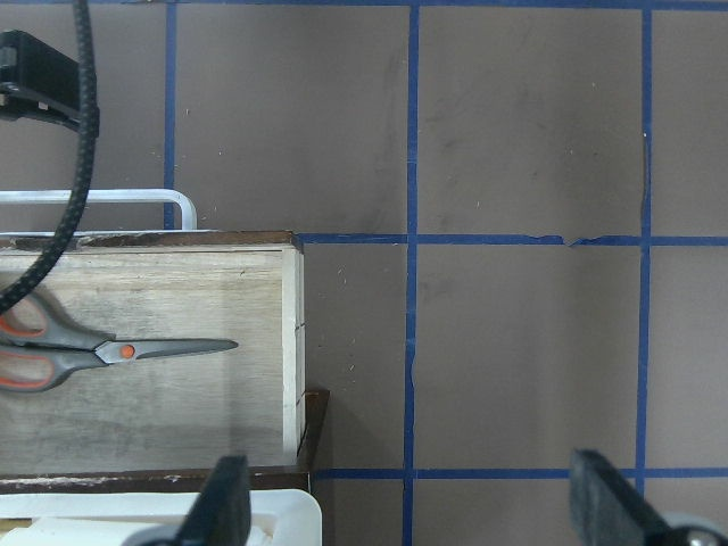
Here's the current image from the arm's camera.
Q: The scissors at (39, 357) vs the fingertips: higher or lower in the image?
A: Higher
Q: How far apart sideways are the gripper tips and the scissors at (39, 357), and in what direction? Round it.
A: 10 inches left
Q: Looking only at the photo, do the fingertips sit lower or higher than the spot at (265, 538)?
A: Higher
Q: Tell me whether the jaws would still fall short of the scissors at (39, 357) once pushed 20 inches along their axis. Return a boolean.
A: False
